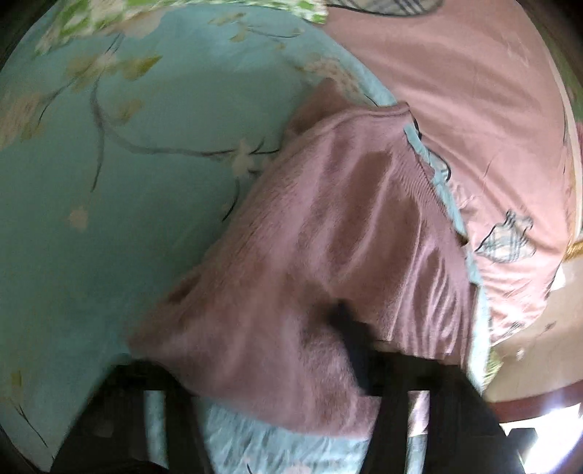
Estimate the distance that separates the fabric near (309, 255) and the spot at (107, 359). I need it in cm. Just the number.
Answer:
13.6
Give the depth of the fabric near (309, 255) relative to the camera. I need it in cm. Just the number.
Answer:
12.5
What is the depth value of the spot at (145, 312) in cm? Just the number.
Answer:
10.8
How far from the camera would you say the spot at (315, 259) is in cm? Just the number.
Answer:
12.7
Find the real distance, not the image one, between the spot at (157, 281) and the spot at (340, 204). I need it in cm. Just the number.
Answer:
12.5
If I'm looking through this camera, how far away is the spot at (356, 290) in cm? Just the number.
Answer:
13.8
